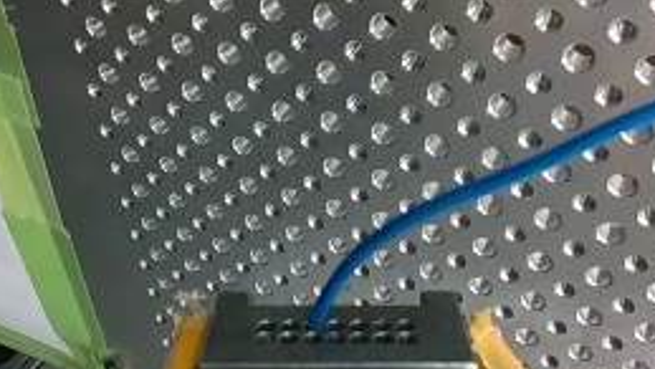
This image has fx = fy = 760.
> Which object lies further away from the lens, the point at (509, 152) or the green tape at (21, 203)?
green tape at (21, 203)
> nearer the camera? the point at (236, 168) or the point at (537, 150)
point at (537, 150)
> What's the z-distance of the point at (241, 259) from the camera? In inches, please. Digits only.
13.6
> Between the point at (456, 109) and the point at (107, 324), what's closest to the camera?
point at (456, 109)
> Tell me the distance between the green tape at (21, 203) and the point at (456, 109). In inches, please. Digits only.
10.0
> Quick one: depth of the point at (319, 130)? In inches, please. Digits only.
11.1
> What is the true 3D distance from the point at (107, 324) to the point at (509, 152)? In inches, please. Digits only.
11.1
